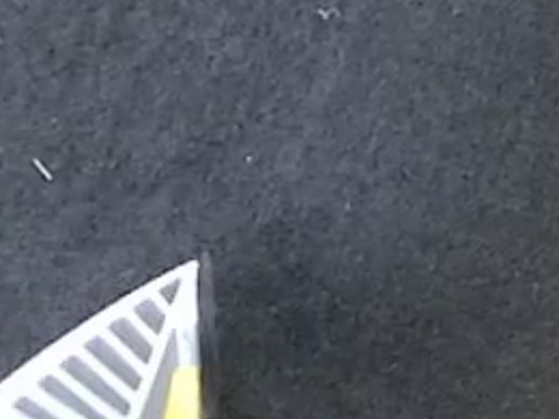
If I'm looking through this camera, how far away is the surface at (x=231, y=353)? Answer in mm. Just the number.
140
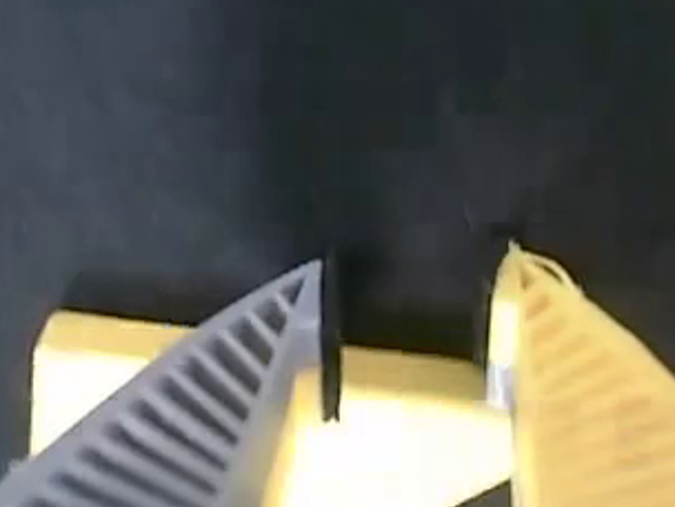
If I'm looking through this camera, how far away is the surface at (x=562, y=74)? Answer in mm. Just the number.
96
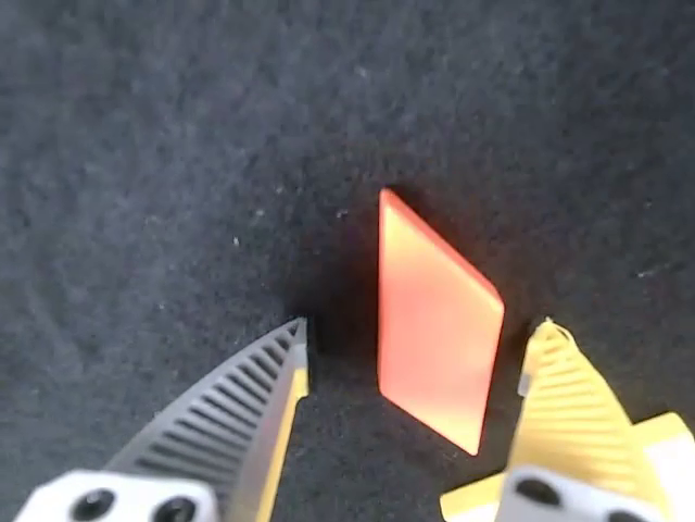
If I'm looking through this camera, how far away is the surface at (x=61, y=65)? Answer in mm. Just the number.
79
